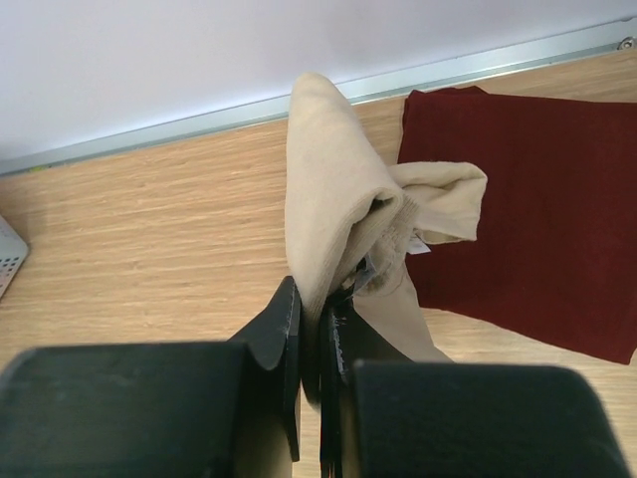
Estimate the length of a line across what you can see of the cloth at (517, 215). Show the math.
True size ≈ 21.2 cm
Opposite edges: (517, 97), (517, 332)
Apparent size = 332 − 97 = 235 px
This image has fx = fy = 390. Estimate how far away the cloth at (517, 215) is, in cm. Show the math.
Distance from the camera = focal length × true size / apparent size = 390 × 21.2 / 235 = 35.2 cm
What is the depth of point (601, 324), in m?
0.32
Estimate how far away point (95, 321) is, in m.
0.55
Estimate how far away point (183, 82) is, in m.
0.45
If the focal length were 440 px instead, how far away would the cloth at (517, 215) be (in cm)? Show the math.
Distance from the camera = focal length × true size / apparent size = 440 × 21.2 / 235 = 39.7 cm
